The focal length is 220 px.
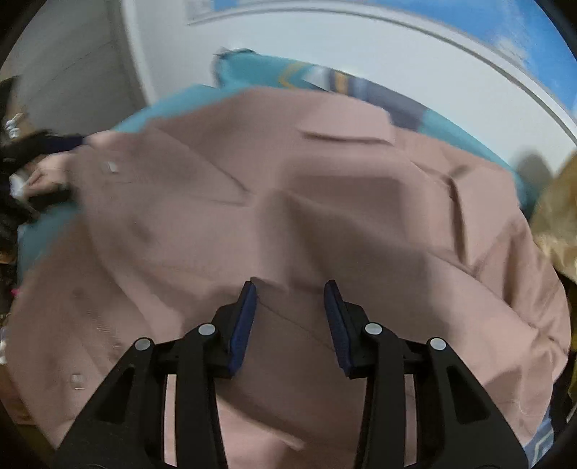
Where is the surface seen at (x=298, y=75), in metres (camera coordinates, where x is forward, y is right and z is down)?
(0.276, 0.014, -0.239)

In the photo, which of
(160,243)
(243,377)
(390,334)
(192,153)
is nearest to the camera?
(390,334)

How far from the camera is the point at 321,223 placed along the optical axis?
13.4cm

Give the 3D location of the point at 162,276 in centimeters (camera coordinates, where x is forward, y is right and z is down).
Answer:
(12.4, -8.1, 2.7)

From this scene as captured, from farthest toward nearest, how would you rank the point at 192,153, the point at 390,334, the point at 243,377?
the point at 192,153, the point at 243,377, the point at 390,334

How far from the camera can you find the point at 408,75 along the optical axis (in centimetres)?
17.8

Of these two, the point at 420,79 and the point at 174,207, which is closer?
the point at 174,207

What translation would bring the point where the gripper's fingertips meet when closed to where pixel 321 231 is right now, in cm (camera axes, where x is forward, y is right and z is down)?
(0.4, 1.8, -3.8)

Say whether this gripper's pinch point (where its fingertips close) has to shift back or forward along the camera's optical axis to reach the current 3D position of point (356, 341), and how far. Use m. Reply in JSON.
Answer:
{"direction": "back", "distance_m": 0.054}

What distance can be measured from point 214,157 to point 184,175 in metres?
0.028

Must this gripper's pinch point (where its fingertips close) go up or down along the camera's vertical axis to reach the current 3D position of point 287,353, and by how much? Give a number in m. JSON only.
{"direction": "down", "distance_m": 0.027}

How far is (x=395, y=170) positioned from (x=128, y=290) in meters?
0.217

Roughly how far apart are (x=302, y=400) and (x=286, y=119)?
20.0 centimetres

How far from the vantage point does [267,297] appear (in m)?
0.121

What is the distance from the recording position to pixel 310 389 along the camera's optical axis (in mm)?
97

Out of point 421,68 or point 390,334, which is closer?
point 390,334

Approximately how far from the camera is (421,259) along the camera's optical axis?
4.63 inches

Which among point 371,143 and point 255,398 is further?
point 371,143

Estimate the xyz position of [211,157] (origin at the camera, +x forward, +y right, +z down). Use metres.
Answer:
(0.161, -0.061, -0.060)

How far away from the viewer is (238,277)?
0.409ft

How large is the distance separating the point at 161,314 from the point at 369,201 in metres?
0.156

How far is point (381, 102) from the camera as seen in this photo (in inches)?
8.48

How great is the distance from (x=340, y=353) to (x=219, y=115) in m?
0.206

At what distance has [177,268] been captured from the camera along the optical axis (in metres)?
0.126

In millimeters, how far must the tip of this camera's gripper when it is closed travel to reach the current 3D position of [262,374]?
50

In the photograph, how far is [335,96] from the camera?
0.171 meters

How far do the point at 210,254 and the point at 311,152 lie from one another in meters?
0.104
